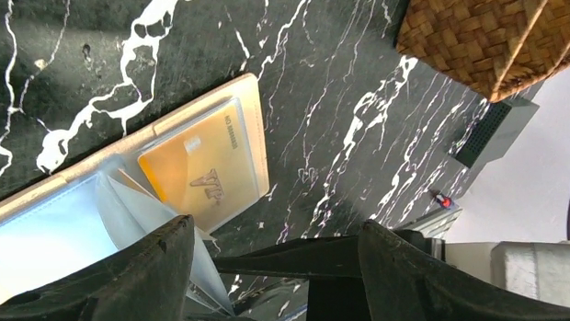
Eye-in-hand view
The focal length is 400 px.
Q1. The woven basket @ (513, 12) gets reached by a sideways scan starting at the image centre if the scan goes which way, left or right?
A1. Right.

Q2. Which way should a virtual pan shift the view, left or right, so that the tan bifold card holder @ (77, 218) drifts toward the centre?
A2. Left.

